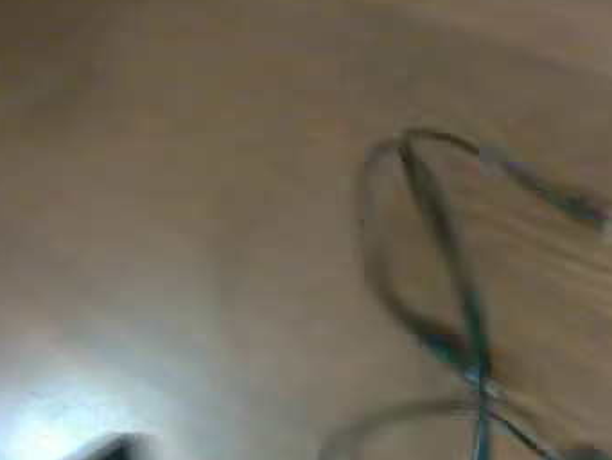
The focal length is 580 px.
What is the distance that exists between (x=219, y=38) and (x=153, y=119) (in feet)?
0.22

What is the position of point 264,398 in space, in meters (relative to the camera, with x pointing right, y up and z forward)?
(-0.022, -0.092, 0.318)

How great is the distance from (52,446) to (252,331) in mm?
156

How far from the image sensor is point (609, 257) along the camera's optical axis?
259 millimetres

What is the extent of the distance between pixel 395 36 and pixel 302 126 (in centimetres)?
7.3

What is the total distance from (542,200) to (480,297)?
5.7 cm

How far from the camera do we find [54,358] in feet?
1.27

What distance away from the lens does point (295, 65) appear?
0.36 m

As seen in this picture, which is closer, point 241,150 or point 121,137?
point 241,150

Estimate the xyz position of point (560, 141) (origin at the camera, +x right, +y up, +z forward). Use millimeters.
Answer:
(126, 44, 280)

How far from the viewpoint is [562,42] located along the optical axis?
11.42 inches

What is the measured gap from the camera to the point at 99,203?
39.8 cm

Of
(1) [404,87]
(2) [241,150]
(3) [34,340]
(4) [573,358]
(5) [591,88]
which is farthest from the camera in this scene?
(3) [34,340]

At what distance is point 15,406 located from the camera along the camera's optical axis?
0.39 metres

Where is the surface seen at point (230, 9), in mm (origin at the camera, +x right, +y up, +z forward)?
(-47, 142, 387)

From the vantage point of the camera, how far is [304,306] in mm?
319

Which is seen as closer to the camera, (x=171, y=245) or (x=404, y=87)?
(x=404, y=87)

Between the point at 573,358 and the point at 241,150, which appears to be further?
the point at 241,150

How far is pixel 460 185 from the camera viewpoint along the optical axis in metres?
0.30

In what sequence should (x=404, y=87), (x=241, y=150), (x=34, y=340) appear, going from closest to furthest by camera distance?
(x=404, y=87), (x=241, y=150), (x=34, y=340)

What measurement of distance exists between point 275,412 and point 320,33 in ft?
0.72

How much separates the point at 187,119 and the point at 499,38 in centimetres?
19.6

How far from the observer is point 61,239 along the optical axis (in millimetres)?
406
